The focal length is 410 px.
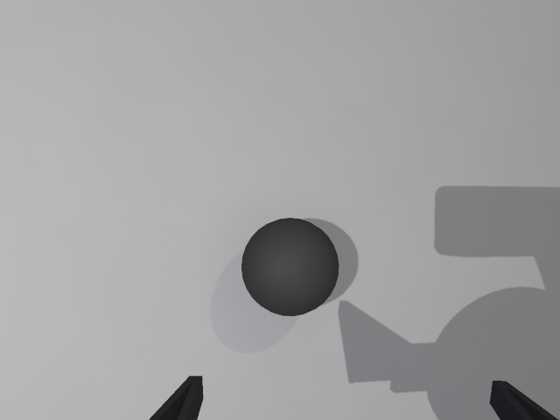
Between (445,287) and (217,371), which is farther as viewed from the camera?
(445,287)

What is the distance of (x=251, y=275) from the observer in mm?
223

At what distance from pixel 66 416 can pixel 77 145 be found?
0.156m

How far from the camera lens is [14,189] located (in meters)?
0.239

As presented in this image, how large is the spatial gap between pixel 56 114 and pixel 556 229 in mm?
367

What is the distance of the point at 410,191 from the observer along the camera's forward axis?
297 mm

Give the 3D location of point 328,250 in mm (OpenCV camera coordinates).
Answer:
(27, 22, 225)

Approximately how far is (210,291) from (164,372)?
0.054 meters

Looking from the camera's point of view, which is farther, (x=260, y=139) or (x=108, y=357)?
(x=260, y=139)

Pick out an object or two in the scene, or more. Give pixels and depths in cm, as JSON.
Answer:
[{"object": "ball", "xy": [290, 267], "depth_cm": 21.3}]

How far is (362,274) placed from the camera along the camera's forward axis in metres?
0.282

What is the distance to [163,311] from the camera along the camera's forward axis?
0.250 metres

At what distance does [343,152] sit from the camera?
28.9cm

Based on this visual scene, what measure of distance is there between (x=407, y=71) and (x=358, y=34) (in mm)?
46

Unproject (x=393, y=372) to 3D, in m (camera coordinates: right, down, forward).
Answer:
(0.077, 0.110, 0.278)

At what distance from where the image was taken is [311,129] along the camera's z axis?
28.5cm

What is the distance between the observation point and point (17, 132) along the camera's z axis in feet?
0.796
